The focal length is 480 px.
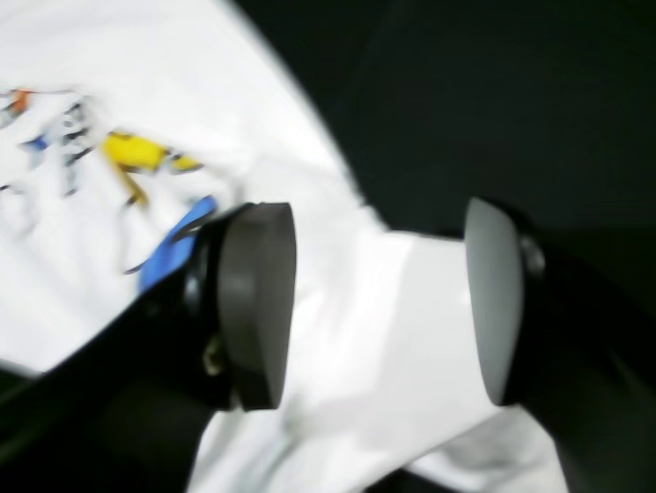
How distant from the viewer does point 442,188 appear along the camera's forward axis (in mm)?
258

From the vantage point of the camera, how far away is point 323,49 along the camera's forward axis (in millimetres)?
292

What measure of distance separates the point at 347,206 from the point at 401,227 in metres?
0.032

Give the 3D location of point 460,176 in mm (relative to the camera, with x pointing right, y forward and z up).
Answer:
(73, 256, 38)

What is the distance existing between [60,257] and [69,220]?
23 millimetres

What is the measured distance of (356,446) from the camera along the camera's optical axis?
9.43 inches

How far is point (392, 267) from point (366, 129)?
8.2 centimetres

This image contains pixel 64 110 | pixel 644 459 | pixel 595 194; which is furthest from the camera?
pixel 64 110

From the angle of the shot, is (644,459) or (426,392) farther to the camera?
(426,392)

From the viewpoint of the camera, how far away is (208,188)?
0.291 m

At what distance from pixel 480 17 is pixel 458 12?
0.52 inches

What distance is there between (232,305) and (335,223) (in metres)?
0.188

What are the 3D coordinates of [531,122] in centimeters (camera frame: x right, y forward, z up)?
(11.1, 25.2, 6.8)

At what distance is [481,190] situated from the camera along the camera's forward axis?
0.252 metres

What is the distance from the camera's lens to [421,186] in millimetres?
261

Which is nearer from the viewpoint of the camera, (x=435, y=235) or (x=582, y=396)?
(x=582, y=396)

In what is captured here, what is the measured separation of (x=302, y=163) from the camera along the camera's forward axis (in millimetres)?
280

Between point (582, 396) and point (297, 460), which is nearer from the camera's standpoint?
point (582, 396)

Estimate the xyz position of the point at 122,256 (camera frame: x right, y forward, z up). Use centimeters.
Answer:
(-12.0, 29.9, -0.5)

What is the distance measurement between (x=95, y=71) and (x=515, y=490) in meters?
0.350

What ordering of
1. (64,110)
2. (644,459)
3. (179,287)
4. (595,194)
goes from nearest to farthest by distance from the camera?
(644,459)
(179,287)
(595,194)
(64,110)

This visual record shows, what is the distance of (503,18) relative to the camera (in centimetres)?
26.6

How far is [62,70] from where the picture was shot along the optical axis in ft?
1.104
